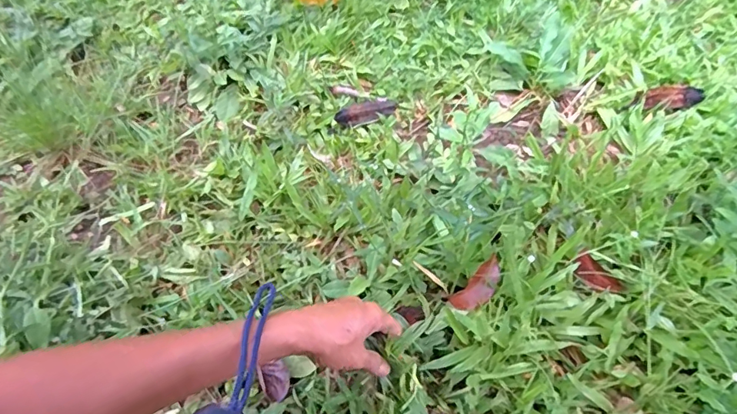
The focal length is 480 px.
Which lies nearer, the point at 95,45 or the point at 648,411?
the point at 648,411

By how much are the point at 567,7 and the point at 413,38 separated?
10.25 inches

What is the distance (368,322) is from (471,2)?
57.3 centimetres

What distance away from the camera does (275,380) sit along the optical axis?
51.5 centimetres

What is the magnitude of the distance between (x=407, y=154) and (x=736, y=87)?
50.4 cm

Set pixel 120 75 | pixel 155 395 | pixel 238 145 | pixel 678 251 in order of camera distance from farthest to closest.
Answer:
pixel 120 75, pixel 238 145, pixel 678 251, pixel 155 395

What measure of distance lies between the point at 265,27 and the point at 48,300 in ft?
1.607

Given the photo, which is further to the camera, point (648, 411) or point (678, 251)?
point (678, 251)

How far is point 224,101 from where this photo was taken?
29.11 inches

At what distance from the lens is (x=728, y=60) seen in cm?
73.7

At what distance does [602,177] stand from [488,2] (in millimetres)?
344

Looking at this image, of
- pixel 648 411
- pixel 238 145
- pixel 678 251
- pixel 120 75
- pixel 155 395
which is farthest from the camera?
pixel 120 75

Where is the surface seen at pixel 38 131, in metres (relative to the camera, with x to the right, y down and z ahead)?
(-0.465, -0.107, 0.676)

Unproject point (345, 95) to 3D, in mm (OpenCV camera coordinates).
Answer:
(-36, -170, 729)

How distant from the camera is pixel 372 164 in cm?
69.6

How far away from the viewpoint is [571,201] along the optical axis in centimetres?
63.4

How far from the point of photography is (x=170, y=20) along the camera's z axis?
80.5cm

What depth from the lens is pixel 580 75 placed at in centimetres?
72.8

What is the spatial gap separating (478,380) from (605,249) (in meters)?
0.238

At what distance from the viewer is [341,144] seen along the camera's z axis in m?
0.696

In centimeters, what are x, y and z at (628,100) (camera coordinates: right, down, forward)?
(37.4, -15.3, 69.1)

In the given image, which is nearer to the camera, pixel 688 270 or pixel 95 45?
pixel 688 270

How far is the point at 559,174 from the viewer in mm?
640
